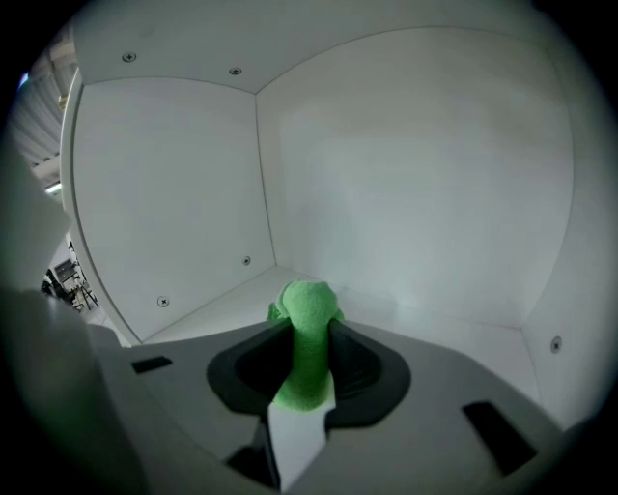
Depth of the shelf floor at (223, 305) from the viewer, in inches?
7.1

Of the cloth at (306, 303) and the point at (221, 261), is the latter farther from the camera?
yes

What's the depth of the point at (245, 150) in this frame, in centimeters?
18.6

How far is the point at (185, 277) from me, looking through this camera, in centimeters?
15.1

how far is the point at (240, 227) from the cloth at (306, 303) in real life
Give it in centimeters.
16.5

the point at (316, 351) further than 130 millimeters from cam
no

